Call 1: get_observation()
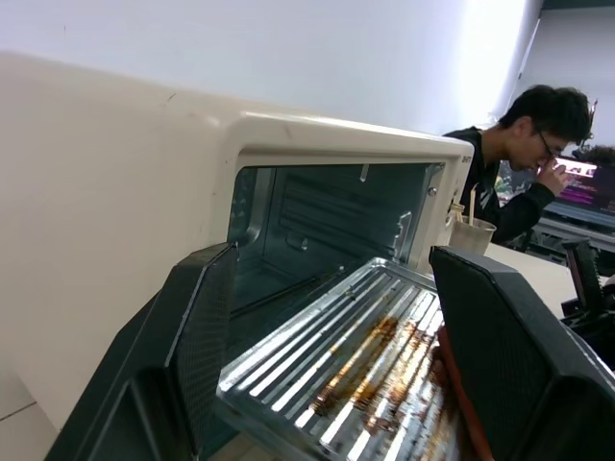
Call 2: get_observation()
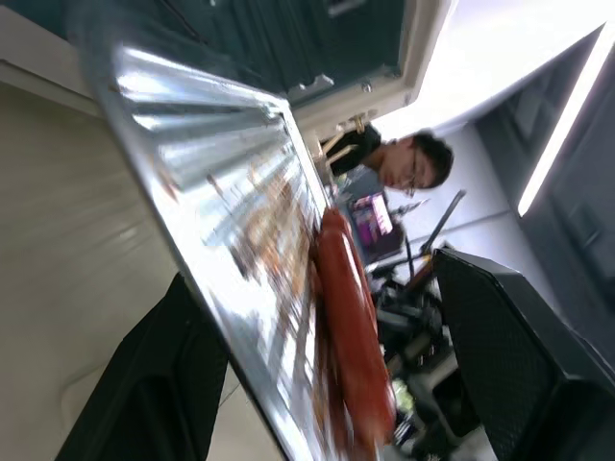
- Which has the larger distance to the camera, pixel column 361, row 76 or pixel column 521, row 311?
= pixel column 361, row 76
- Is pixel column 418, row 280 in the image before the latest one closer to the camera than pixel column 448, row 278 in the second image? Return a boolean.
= False
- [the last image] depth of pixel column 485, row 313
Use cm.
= 7.5
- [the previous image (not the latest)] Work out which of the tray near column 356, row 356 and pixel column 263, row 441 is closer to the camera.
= pixel column 263, row 441
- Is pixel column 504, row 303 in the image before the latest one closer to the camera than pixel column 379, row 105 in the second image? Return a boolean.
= True
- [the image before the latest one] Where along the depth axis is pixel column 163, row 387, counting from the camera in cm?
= 6.0
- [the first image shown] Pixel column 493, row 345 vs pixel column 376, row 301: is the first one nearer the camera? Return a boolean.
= True
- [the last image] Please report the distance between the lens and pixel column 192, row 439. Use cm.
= 6.9
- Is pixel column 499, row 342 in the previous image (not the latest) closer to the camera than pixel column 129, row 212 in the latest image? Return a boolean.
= True
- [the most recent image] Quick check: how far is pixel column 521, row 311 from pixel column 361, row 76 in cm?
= 28.4
